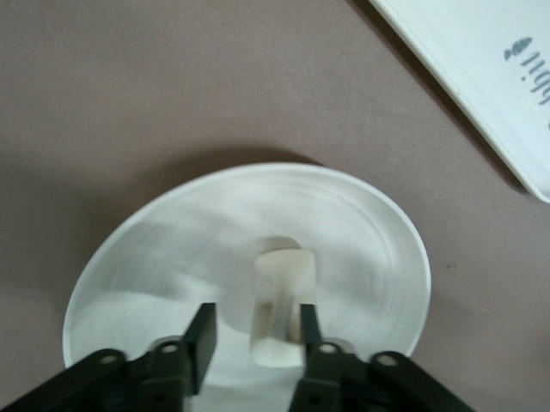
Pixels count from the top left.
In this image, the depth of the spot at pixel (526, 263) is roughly 219 millimetres.
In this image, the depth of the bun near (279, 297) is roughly 156 millimetres.
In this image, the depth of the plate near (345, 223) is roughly 166 millimetres.
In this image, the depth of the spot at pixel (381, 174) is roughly 175 millimetres.
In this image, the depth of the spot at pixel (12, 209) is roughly 141 millimetres.
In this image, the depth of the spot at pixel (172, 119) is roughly 144 millimetres.
